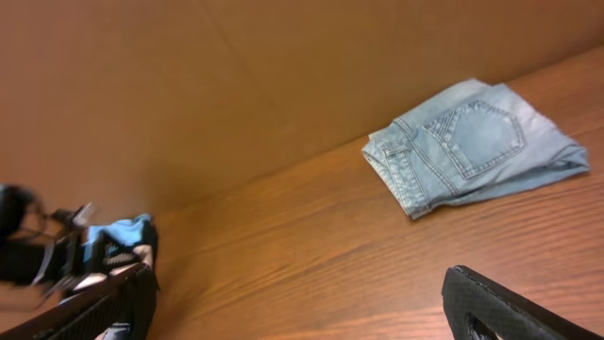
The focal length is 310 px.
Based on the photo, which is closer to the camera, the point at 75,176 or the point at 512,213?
the point at 512,213

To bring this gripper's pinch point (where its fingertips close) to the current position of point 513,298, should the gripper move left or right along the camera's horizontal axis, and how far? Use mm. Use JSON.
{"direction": "right", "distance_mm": 49}

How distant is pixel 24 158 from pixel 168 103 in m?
0.367

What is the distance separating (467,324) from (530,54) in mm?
682

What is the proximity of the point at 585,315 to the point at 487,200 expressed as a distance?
0.594 ft

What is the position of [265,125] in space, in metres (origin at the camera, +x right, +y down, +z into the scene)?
(-0.071, -0.092, 0.647)

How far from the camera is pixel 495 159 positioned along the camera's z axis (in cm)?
47.3

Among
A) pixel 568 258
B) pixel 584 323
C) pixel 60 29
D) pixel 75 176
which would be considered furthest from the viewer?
pixel 75 176

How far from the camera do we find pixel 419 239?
1.641 ft

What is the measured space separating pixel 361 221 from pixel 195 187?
0.444 meters

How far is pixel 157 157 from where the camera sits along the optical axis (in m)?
0.690

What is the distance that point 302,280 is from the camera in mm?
551

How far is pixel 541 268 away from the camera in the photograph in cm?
40.2

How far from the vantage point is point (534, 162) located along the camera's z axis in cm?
45.4

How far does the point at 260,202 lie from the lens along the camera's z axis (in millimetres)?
724

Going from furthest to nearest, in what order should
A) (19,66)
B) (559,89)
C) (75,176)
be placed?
(75,176), (559,89), (19,66)

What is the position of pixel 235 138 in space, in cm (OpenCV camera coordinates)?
(-13.9, -6.6, 66.8)

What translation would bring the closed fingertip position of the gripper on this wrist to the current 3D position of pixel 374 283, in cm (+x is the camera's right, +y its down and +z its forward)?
(12.0, 15.0, 39.5)

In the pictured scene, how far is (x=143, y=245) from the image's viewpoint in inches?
30.78

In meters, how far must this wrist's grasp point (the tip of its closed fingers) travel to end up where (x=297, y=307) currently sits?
0.475

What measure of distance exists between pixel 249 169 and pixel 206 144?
0.125 meters

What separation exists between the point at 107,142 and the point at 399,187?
0.596 meters

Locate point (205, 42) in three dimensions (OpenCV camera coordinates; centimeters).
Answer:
(-15.3, -20.6, 49.5)

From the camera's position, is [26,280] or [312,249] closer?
[26,280]

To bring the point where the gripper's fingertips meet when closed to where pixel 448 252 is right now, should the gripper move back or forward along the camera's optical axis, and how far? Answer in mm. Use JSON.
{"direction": "forward", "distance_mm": 373}

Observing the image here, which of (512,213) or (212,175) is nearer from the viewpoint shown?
(512,213)

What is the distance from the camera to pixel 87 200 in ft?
2.593
